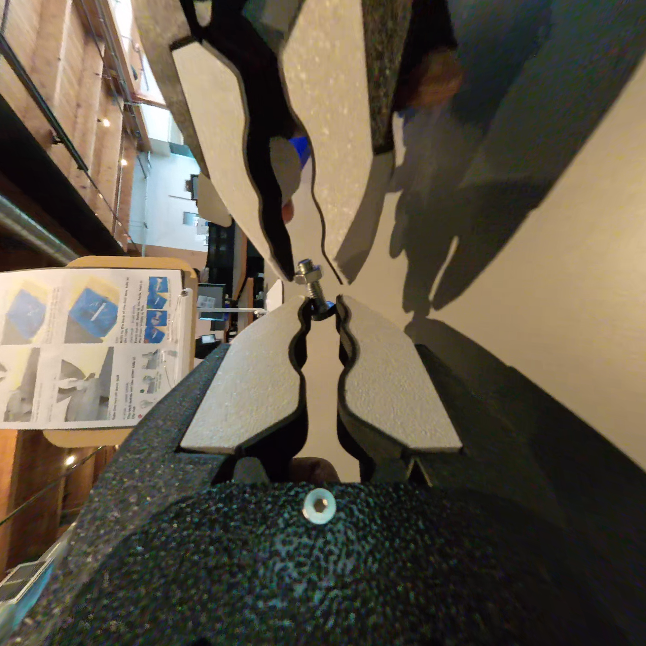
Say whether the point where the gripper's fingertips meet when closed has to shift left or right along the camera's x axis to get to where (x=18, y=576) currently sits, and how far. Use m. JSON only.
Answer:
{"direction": "left", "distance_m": 3.311}

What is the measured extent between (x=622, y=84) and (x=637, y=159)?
24mm

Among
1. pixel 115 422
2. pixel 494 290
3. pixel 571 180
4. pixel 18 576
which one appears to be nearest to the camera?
pixel 571 180

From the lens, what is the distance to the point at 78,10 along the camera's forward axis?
4740 millimetres

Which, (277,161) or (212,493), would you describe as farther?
(277,161)

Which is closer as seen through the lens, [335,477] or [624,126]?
[624,126]

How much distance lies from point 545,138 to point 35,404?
2.314ft

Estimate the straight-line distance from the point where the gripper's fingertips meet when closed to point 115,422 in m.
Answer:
0.511

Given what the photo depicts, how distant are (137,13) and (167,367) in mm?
493

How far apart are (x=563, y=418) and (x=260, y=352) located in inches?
3.98

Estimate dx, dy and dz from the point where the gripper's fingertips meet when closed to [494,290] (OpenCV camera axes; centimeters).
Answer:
(7.0, -0.4, -3.3)

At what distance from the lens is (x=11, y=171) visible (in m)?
2.626

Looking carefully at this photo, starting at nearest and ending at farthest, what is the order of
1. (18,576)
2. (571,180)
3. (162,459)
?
(162,459) < (571,180) < (18,576)

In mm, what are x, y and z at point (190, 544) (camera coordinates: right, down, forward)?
(-22, 37, 45)

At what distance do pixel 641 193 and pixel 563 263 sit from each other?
0.023m

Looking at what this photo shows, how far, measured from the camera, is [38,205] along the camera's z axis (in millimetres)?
3188

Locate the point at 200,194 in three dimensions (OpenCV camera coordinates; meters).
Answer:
(-0.811, -0.844, 1.786)

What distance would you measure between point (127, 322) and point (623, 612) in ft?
2.003

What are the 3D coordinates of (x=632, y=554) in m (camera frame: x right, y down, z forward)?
(0.082, 0.062, 0.072)

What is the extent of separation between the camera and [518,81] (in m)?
0.105

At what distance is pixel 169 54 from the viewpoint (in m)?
0.095

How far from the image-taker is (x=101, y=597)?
0.040 metres

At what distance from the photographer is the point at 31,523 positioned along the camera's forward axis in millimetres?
3750

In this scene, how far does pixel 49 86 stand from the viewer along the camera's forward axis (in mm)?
3908

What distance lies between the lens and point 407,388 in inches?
3.13

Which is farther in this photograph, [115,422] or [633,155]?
[115,422]

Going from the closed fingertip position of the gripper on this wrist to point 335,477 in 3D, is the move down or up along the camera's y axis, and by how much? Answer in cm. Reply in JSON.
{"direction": "down", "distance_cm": 7.3}
